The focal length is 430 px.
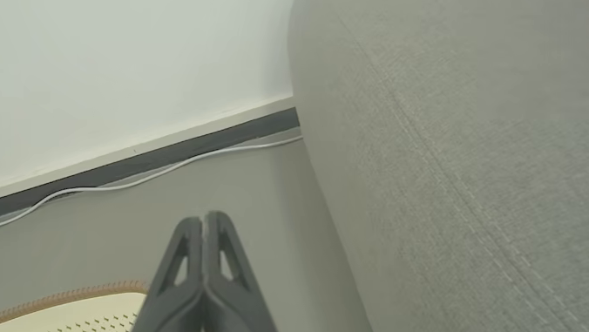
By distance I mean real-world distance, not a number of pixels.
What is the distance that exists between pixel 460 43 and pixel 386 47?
5.1cm

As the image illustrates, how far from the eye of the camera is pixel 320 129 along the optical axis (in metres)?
0.418

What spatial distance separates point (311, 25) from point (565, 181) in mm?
282

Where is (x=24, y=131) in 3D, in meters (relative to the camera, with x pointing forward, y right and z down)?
(0.700, -0.484, -0.067)

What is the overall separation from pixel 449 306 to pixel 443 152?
0.260ft

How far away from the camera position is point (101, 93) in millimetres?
692

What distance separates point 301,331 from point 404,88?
1.178 ft

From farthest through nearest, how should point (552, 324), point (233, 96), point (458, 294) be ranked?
point (233, 96)
point (458, 294)
point (552, 324)

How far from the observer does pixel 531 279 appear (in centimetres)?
19.5

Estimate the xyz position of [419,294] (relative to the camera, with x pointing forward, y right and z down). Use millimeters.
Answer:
(246, 65, 69)

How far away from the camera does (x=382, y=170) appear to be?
28.7 centimetres

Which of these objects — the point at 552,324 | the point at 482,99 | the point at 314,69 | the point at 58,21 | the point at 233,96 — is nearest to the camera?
the point at 552,324

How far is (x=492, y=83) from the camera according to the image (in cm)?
25.5

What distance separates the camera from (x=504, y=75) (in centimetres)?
25.3

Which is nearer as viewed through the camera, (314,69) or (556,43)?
(556,43)

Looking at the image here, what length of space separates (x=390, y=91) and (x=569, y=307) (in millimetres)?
159

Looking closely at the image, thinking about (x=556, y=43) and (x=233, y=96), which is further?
(x=233, y=96)

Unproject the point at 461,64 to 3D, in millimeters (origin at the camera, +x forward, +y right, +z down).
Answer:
(273, 92, -58)

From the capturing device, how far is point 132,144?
777mm

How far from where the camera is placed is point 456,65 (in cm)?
27.4

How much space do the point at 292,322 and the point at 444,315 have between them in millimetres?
351

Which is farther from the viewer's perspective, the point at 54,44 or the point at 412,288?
the point at 54,44

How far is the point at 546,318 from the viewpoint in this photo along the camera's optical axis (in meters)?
0.185
